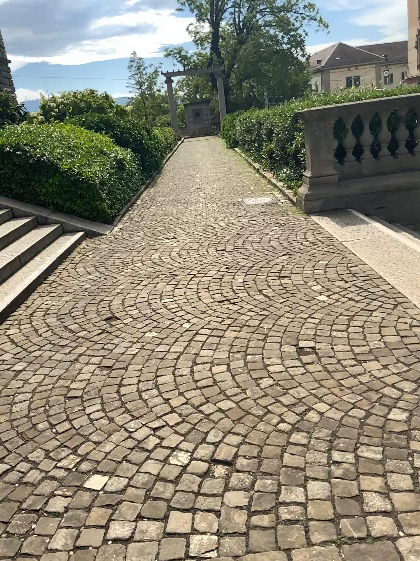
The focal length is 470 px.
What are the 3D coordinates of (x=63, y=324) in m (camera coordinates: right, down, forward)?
(-1.22, 0.42, 3.92)

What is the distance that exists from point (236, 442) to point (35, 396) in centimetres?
136

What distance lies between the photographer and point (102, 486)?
2027mm

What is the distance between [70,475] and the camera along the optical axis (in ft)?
6.95

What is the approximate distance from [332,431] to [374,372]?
0.60 m

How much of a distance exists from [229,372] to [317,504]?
3.61 feet

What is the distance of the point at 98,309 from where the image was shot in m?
4.17

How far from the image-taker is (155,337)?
3422 mm

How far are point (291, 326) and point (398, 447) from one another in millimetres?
1378

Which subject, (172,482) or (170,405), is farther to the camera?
(170,405)

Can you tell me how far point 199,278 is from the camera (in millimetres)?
4578

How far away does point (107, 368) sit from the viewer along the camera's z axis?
3061mm

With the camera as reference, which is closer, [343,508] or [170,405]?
[343,508]

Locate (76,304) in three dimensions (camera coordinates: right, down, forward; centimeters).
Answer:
(-124, 28, 437)

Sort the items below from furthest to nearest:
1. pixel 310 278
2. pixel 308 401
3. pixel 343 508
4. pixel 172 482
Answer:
pixel 310 278
pixel 308 401
pixel 172 482
pixel 343 508

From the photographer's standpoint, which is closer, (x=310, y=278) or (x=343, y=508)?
(x=343, y=508)

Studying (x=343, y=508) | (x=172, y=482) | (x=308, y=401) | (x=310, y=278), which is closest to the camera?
(x=343, y=508)

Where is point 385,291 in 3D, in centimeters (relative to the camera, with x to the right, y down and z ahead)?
(140, 14, 371)

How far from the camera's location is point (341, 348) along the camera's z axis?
9.66 ft

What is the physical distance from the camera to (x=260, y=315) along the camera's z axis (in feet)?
11.7

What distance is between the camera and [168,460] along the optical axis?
2.13m

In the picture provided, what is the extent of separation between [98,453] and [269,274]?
261cm

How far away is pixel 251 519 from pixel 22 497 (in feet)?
3.35
